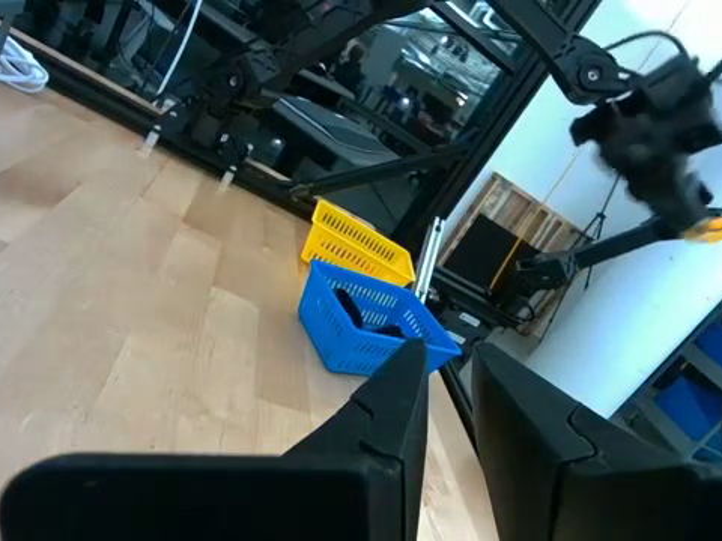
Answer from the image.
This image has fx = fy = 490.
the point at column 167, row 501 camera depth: 3.7 centimeters
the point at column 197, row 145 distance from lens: 68.9 centimeters
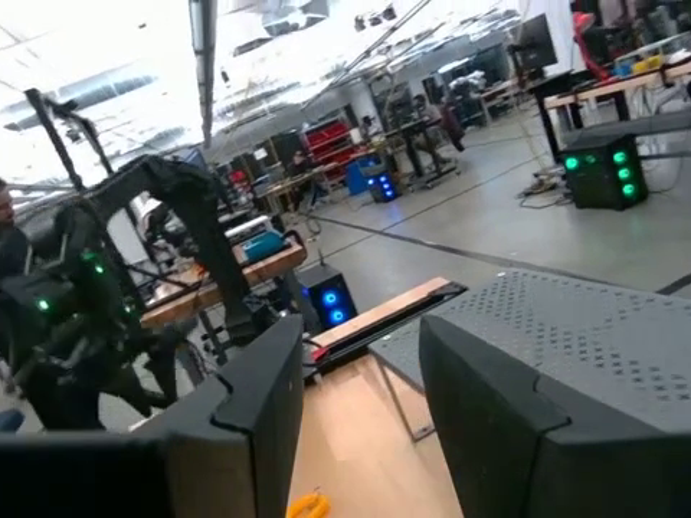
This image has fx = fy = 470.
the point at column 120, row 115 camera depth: 463.6 centimeters
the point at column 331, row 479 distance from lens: 56.4 centimeters
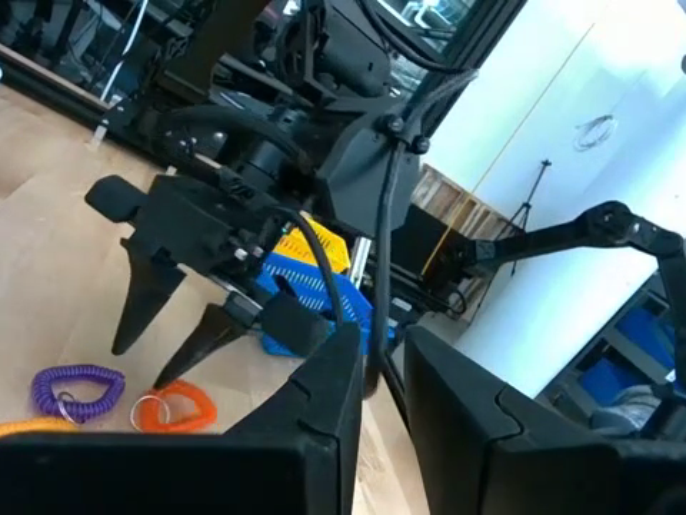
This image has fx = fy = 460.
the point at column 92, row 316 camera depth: 33.9 centimeters
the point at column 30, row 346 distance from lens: 28.2 centimeters
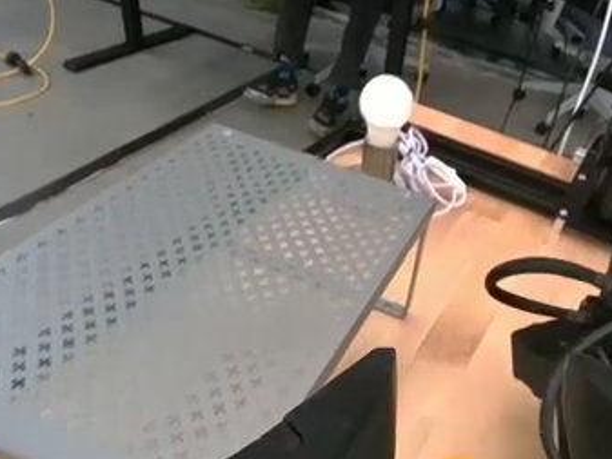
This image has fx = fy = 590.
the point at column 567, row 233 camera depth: 68.7 centimeters
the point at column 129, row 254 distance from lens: 41.7 centimeters
